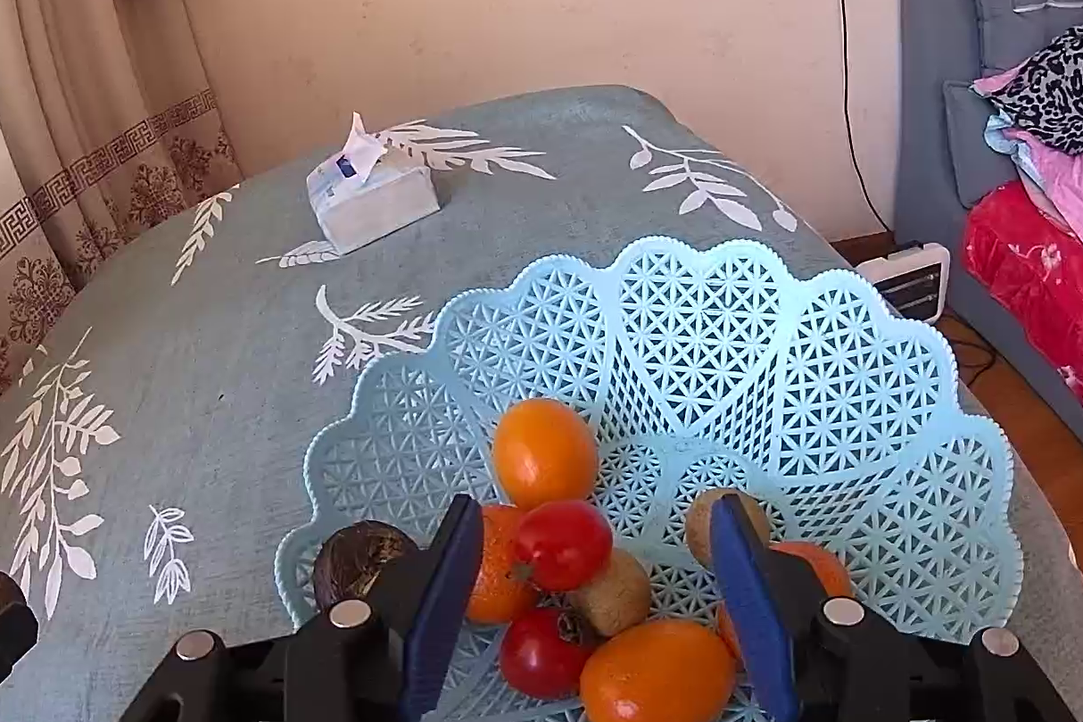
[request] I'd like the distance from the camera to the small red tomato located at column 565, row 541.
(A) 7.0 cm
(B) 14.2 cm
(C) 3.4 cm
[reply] (B) 14.2 cm
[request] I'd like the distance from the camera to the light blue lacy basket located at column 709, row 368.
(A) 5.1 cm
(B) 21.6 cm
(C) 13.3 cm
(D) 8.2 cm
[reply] (B) 21.6 cm
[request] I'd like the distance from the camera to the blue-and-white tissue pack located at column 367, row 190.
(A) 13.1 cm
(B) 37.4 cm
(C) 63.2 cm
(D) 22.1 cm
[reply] (B) 37.4 cm
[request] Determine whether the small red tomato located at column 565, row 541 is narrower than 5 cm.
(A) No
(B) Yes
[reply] (B) Yes
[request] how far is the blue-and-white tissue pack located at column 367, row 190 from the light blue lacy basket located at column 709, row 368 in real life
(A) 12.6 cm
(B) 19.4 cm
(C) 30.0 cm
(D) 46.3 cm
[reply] (C) 30.0 cm
